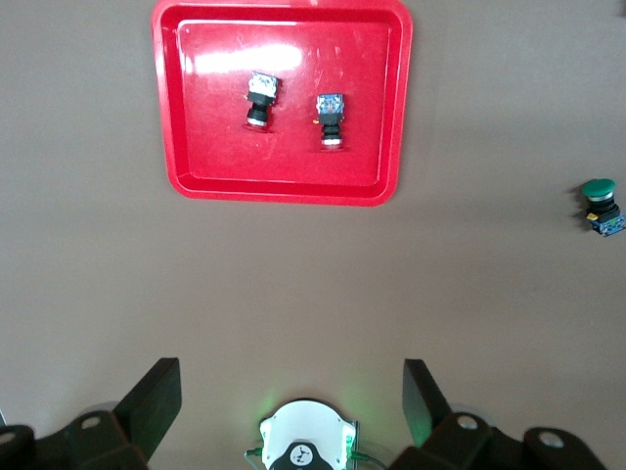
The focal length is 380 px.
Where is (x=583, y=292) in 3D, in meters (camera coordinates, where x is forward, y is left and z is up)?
(0.614, -0.437, -0.087)

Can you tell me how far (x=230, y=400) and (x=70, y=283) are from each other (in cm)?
36.6

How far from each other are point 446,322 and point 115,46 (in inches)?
26.01

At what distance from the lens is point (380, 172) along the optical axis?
0.557m

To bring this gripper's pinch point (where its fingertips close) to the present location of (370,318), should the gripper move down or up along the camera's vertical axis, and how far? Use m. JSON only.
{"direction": "down", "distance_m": 0.075}

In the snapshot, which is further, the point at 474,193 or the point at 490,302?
the point at 490,302

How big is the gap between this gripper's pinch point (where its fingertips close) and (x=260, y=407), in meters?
0.648

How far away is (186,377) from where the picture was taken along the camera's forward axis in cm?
72.9

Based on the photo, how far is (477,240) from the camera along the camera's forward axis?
59.3 centimetres

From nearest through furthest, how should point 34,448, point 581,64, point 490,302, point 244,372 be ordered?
1. point 34,448
2. point 581,64
3. point 490,302
4. point 244,372

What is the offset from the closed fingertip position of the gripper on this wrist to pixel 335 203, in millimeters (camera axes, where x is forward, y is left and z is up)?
(390, -38, 115)

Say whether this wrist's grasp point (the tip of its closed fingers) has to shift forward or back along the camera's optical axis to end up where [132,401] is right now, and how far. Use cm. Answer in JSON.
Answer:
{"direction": "back", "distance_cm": 4.6}

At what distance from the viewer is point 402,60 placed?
0.482m

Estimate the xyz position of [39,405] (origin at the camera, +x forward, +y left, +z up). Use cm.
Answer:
(78.0, 57.4, -34.5)

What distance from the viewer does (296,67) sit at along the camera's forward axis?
1.696 feet

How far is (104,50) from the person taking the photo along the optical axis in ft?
1.716

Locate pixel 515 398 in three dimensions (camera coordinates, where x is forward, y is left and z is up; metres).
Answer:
(0.698, -0.371, -0.295)

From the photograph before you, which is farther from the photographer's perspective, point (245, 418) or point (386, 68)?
point (245, 418)

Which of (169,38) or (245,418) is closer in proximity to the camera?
(169,38)

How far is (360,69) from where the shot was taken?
512 mm

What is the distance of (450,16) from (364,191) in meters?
0.251

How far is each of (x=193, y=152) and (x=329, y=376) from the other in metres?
0.461

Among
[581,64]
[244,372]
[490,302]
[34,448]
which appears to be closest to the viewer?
[34,448]

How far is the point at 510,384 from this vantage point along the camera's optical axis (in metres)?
0.688

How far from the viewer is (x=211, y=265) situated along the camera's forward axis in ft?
2.090

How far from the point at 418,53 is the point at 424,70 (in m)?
0.024

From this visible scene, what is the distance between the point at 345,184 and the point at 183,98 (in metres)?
0.265
